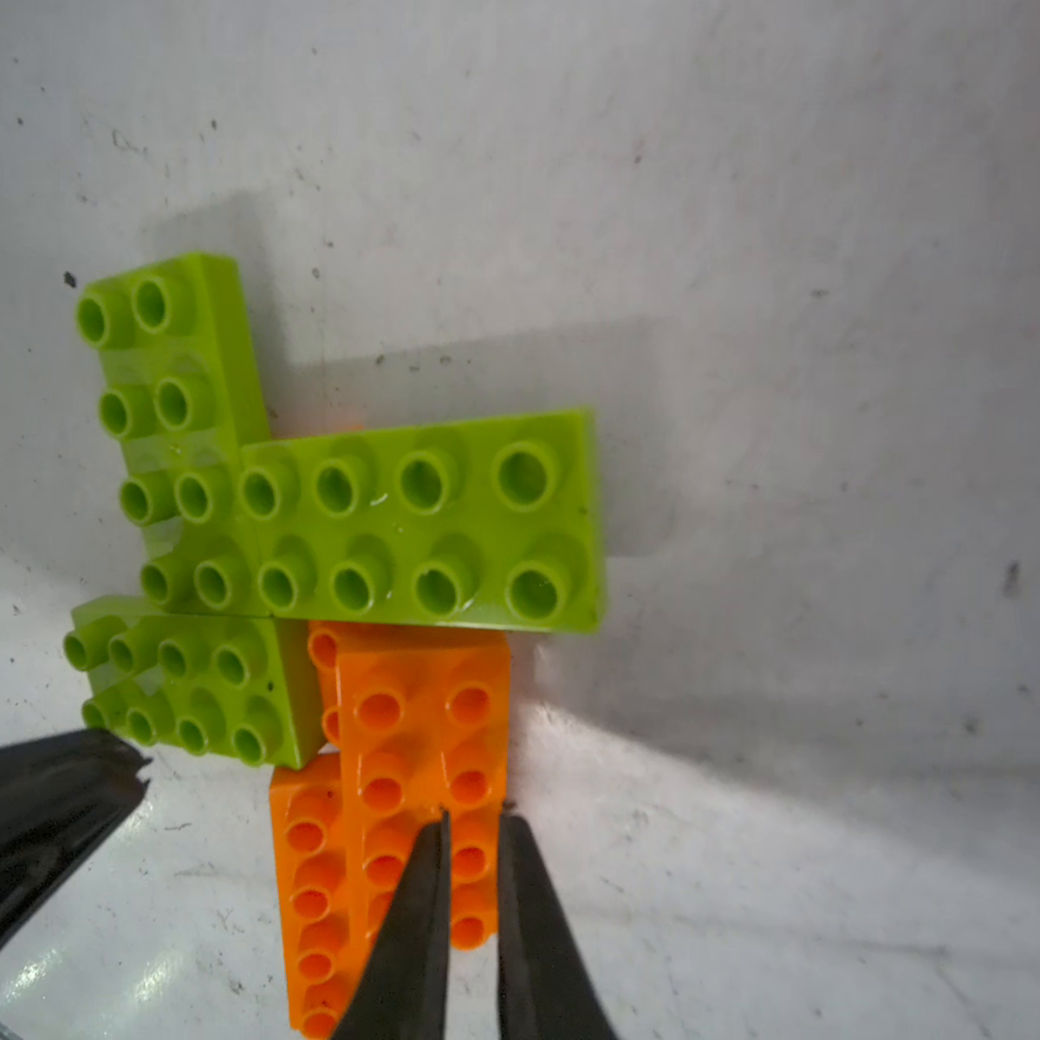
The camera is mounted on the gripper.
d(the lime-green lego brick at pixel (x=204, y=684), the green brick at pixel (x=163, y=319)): 2.7 in
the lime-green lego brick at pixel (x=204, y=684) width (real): 1.2 in
